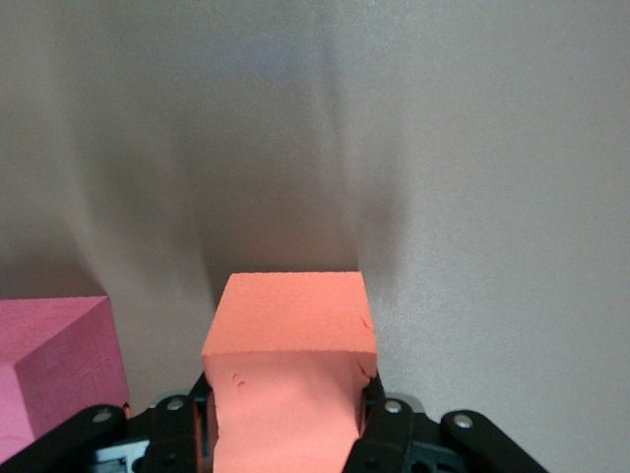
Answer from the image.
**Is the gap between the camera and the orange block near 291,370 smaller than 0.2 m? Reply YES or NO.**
YES

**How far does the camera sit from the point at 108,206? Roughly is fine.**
0.18 m

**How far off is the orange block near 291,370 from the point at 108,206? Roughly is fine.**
0.12 m

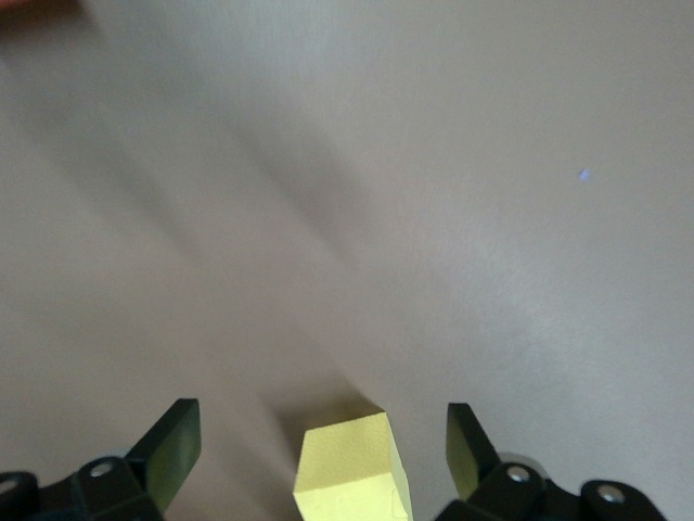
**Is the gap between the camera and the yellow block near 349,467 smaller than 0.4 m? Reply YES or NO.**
YES

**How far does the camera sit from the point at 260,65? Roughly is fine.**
0.24 m

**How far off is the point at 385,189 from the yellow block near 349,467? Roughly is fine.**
0.17 m

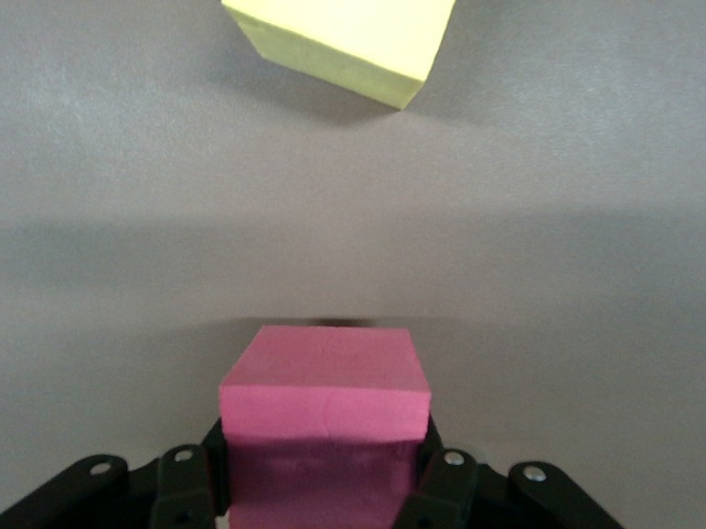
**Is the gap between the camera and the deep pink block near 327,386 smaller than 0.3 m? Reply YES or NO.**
YES

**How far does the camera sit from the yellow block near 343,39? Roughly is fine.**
0.12 m

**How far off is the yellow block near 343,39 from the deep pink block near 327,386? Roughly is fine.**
0.10 m

